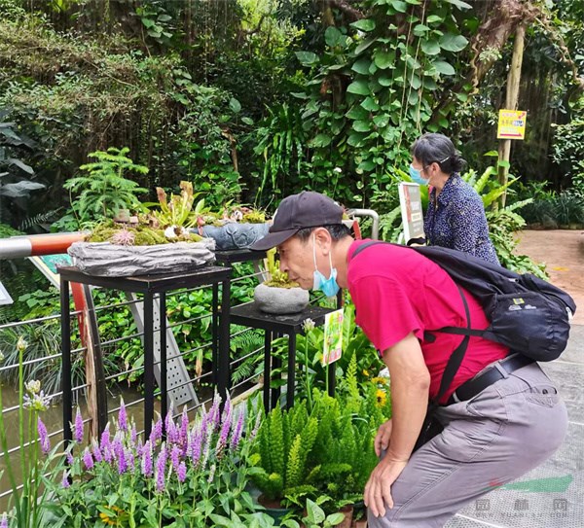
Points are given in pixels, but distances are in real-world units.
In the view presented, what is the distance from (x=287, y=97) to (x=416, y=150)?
457 centimetres

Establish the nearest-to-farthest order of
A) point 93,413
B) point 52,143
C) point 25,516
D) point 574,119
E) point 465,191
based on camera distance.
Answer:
point 25,516, point 93,413, point 465,191, point 52,143, point 574,119

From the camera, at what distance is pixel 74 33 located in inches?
236

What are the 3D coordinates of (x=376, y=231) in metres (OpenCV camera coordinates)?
(0.57, -0.22, 3.60)

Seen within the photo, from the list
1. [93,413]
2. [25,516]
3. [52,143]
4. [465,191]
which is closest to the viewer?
[25,516]

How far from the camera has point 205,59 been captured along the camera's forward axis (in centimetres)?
705

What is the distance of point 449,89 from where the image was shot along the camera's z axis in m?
5.81

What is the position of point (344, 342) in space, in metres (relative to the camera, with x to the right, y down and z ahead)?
(0.30, 0.45, 3.03)

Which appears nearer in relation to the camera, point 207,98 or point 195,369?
point 195,369

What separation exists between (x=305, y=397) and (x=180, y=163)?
4.07 meters

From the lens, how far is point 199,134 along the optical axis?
20.5 feet

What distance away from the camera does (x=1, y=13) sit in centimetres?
544

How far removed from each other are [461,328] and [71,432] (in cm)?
140

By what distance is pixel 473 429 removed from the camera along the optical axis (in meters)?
1.28

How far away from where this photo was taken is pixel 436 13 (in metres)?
5.07

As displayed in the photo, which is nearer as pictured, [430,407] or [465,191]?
[430,407]

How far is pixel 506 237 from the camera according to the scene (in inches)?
218

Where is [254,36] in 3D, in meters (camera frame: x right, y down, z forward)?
(-0.53, -3.24, 7.59)

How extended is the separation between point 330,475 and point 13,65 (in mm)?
5474

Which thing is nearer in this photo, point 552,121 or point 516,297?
point 516,297

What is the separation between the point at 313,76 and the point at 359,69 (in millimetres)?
1033

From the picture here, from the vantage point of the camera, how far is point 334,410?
76.0 inches

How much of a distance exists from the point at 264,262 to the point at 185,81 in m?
3.78
